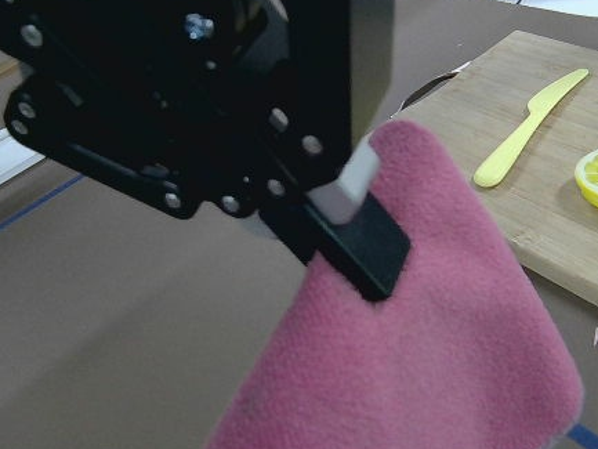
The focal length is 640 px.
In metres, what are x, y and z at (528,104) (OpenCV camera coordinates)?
(0.194, -0.102, 0.535)

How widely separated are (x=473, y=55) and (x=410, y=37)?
0.288ft

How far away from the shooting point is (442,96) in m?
0.585

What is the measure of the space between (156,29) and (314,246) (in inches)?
2.73

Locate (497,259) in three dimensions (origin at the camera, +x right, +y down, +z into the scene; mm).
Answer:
(62, 11, 200)

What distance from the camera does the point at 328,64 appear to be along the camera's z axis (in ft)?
0.397

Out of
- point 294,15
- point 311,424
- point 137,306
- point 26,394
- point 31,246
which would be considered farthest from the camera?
point 31,246

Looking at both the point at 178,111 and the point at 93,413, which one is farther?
the point at 93,413

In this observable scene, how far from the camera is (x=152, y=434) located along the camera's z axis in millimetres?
415

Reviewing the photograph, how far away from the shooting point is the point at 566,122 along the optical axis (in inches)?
20.13

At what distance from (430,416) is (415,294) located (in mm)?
34

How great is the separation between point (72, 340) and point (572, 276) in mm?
364

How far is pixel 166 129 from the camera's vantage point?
0.502ft

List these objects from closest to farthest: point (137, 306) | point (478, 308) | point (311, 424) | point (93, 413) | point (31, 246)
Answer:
point (311, 424) → point (478, 308) → point (93, 413) → point (137, 306) → point (31, 246)

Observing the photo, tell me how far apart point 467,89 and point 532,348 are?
0.429 meters

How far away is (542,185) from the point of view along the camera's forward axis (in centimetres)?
46.6

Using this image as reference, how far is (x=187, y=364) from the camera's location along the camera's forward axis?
45.0 cm

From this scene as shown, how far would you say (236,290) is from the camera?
0.489m

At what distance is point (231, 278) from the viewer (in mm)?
501

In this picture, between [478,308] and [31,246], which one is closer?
[478,308]

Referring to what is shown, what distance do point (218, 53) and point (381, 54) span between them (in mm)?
34

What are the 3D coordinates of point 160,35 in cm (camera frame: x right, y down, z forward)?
(-2.9, -4.0, 13.3)

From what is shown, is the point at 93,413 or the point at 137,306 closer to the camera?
the point at 93,413
